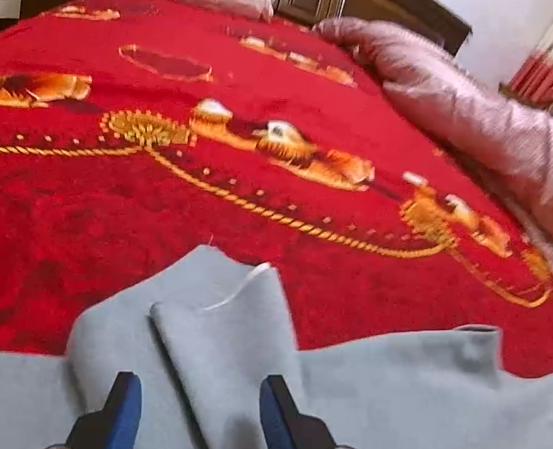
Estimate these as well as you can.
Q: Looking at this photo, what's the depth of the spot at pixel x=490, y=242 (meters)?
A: 0.459 m
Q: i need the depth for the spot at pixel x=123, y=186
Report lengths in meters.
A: 0.237 m
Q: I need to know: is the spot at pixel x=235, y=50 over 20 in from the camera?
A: yes
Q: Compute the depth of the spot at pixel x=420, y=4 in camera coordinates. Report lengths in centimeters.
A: 186.5 cm
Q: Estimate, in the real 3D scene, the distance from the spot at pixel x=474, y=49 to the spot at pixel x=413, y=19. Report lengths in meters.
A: 0.579 m
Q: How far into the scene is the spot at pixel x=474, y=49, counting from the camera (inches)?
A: 83.7 in
